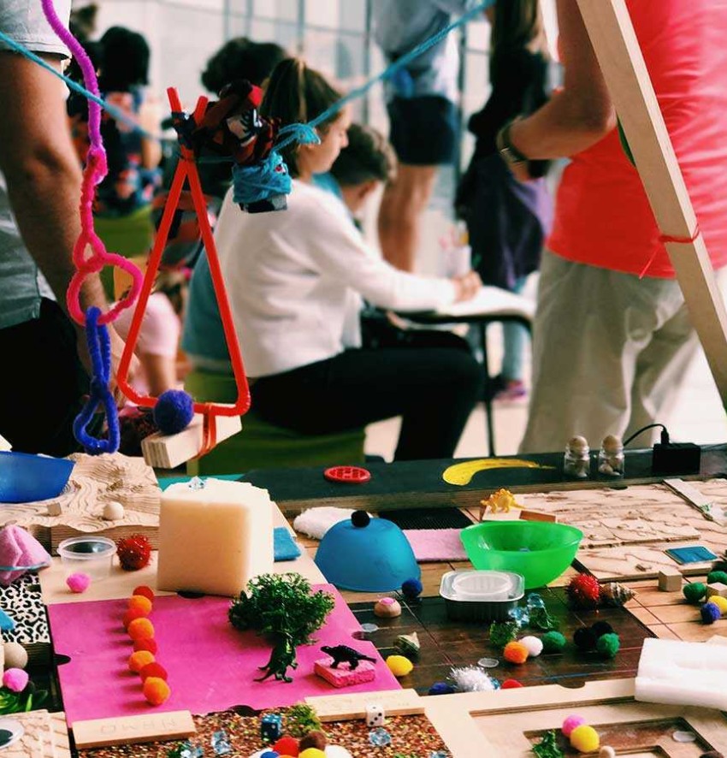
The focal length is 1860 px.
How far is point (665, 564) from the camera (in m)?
1.856
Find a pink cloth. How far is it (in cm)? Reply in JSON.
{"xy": [189, 659], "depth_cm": 162.5}
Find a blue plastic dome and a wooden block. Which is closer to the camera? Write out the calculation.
Blue plastic dome: at (366, 555), depth ≈ 179.4 cm
Wooden block: at (132, 729), depth ≈ 150.2 cm
Comparison: 150.2 < 179.4
Closer to the camera: wooden block
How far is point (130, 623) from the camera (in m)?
1.667
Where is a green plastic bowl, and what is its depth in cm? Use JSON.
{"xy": [523, 548], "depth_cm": 185.1}
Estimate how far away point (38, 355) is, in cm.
217.7
